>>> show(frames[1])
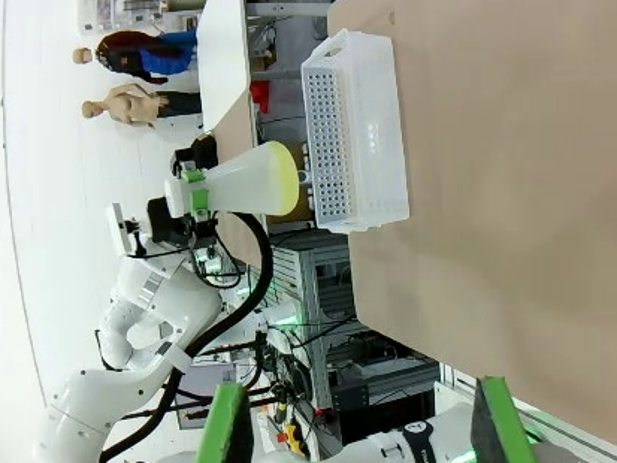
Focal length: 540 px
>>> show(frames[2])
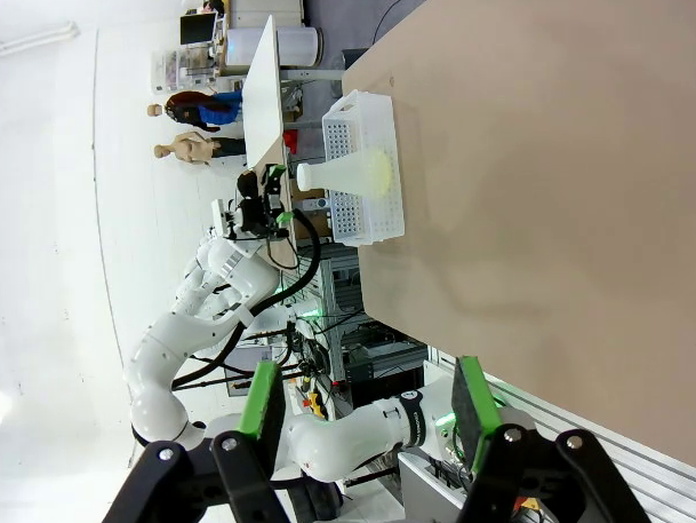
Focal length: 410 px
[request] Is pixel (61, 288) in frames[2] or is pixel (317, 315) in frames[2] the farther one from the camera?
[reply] pixel (61, 288) in frames[2]
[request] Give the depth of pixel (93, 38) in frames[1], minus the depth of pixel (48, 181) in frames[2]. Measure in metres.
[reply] 0.55 metres
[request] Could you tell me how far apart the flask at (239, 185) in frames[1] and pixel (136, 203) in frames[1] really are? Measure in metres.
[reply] 3.37 metres
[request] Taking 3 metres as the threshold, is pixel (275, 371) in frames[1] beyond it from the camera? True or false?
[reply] false
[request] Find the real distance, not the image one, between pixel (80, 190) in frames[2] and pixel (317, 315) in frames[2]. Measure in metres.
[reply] 2.88 metres
